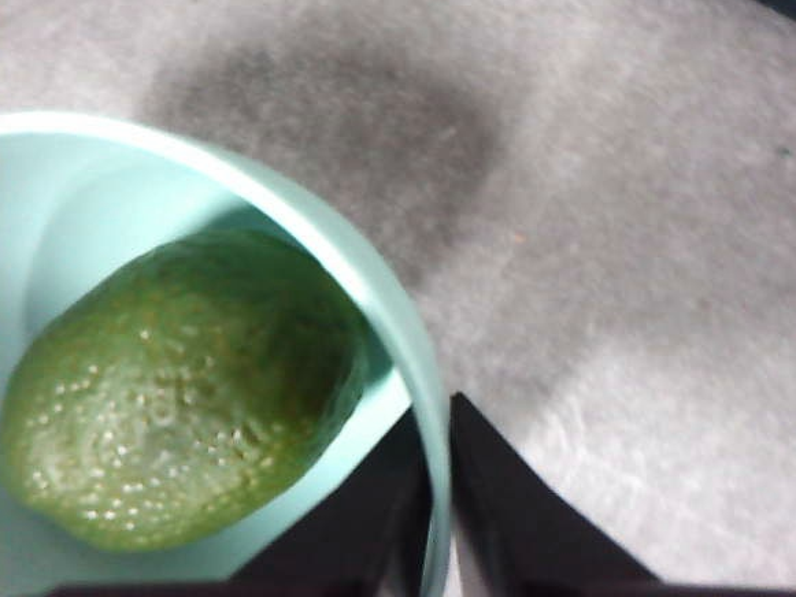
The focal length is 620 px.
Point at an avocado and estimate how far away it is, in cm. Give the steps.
Pixel: (195, 384)
Opposite edges: (95, 289), (265, 503)
Apparent size = √((265 - 95)² + (503 - 289)²) = 273 px
True size ≈ 5.4 cm
Depth = focal length · true size / apparent size = 620 · 5.4 / 273 = 12.3 cm
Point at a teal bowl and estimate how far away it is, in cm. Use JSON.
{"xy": [91, 192], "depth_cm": 13.1}
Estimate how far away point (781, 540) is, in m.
0.148
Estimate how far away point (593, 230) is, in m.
0.136
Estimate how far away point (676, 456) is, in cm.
14.6
